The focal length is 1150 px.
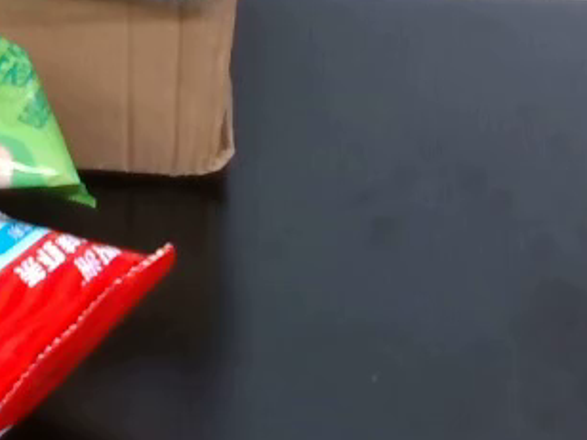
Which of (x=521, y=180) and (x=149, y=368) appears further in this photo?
(x=521, y=180)

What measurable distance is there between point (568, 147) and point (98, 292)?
0.869ft

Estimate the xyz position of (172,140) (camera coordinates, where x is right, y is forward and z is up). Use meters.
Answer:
(-0.049, 0.467, 0.032)

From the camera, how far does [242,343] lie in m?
0.41

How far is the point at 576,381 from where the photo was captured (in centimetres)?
41.2

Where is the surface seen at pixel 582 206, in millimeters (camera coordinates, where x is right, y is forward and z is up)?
(120, 491, 5)

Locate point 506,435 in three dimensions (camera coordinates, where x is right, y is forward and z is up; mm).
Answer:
(71, 389, -72)

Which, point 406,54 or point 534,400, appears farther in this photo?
point 406,54

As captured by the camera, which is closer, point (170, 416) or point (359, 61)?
point (170, 416)

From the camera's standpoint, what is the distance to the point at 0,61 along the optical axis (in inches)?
14.42

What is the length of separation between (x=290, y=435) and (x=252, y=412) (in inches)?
0.61

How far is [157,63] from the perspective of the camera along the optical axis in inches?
17.38

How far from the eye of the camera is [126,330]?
40.6cm

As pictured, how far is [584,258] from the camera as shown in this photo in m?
0.47

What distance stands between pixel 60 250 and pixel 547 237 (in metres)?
0.22

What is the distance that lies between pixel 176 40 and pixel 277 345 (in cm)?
12.1

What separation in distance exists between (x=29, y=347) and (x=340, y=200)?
0.615ft

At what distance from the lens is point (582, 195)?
0.50 metres

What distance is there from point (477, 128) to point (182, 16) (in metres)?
0.16

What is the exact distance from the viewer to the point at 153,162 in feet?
1.55

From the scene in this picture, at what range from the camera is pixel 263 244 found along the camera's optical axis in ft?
1.48
